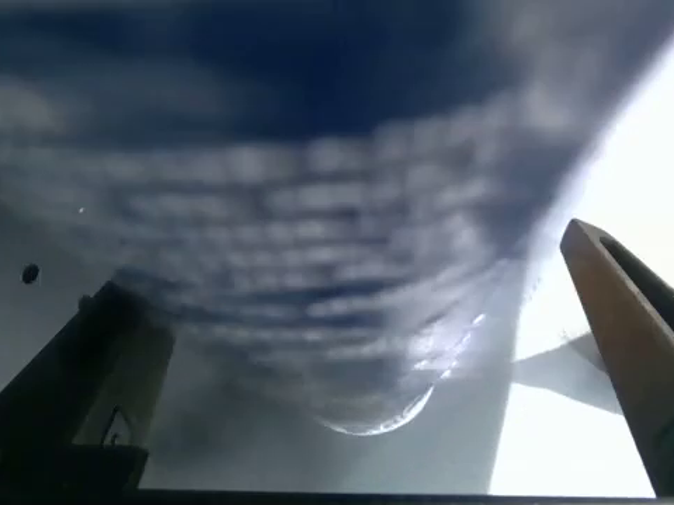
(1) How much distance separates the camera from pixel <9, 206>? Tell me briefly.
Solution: Close to 12.1 cm.
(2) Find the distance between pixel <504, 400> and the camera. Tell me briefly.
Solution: Maybe 19.5 cm.
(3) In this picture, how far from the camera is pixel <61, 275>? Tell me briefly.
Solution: I'd estimate 14.1 cm.
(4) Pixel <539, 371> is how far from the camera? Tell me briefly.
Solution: About 19.9 cm from the camera.
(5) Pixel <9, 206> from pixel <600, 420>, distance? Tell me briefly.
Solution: Straight line: 22.7 cm.
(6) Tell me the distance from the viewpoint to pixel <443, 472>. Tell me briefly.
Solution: About 18.6 cm from the camera.
